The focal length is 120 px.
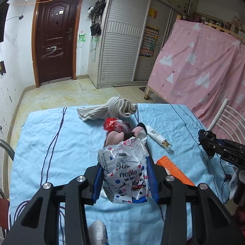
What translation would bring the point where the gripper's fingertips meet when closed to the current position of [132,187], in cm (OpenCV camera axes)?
(0.6, 1.7, -3.5)

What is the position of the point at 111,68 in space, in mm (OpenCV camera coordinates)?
(-191, -956, 1889)

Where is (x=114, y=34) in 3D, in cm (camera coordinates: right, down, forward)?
(-13.1, -141.5, 145.5)

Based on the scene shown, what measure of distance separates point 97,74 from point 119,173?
2.02 metres

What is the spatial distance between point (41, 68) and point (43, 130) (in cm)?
233.1

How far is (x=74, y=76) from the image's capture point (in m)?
2.18

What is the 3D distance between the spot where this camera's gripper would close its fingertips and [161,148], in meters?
0.16

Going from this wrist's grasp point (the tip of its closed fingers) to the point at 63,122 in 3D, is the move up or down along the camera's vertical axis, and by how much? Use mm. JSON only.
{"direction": "up", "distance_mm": 43}

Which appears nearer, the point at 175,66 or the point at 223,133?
the point at 223,133

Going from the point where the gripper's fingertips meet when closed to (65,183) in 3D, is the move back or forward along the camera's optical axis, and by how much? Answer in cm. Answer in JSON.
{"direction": "forward", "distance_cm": 3.3}

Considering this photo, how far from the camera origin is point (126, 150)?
10.7 centimetres

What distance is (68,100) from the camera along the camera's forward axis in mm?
1637

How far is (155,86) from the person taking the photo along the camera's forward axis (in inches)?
66.18

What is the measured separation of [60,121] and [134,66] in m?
2.15

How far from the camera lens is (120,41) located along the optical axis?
1593 millimetres

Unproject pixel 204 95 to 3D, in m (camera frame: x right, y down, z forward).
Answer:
(0.975, -0.344, 1.101)

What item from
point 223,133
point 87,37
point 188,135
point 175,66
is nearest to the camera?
point 188,135

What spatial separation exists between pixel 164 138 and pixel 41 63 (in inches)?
98.12

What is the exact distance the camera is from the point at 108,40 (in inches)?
58.88

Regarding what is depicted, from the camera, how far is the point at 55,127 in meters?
0.25

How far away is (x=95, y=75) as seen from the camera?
196.1 cm

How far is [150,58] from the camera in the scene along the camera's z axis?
7.041 ft

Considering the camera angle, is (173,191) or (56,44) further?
(56,44)

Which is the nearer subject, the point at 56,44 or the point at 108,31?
the point at 108,31

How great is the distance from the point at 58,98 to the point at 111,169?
6.240 ft

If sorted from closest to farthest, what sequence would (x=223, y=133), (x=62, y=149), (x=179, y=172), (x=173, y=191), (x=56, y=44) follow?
(x=173, y=191)
(x=179, y=172)
(x=62, y=149)
(x=223, y=133)
(x=56, y=44)

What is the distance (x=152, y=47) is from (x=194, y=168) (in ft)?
8.01
